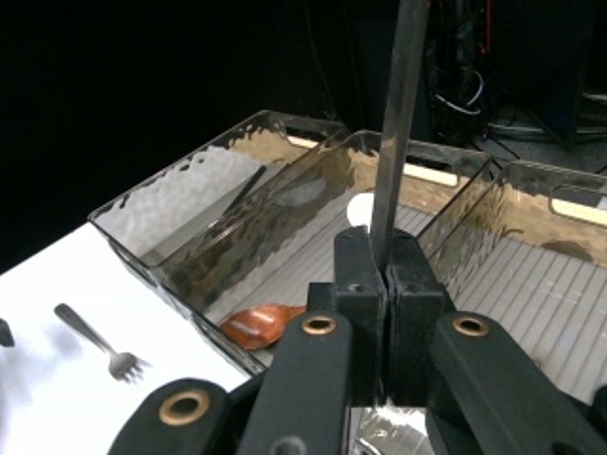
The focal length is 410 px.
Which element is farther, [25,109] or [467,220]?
[25,109]

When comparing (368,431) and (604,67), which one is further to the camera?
(604,67)

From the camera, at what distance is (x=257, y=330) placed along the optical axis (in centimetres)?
34.4

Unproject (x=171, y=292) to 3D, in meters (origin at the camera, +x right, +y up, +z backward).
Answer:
(-0.100, -0.050, -0.323)

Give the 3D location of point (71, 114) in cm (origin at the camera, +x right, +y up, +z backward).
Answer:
(-50.3, 24.6, -92.5)

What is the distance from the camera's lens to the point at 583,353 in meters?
0.272

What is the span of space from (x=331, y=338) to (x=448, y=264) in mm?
262

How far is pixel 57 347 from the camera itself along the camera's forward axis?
0.424 metres

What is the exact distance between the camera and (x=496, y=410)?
0.164 feet

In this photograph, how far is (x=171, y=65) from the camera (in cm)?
107.3

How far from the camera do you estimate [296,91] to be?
1.431 m

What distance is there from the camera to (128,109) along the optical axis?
1022mm

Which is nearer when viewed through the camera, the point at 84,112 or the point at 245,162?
the point at 245,162

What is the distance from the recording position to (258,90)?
130.6 centimetres

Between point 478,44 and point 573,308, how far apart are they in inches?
65.62

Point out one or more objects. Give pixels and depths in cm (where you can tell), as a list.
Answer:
- brown spoon (260, 325): 34.5 cm
- thin flat metal utensil (397, 122)

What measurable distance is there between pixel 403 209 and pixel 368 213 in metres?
0.045

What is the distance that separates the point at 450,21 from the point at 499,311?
1.531 meters
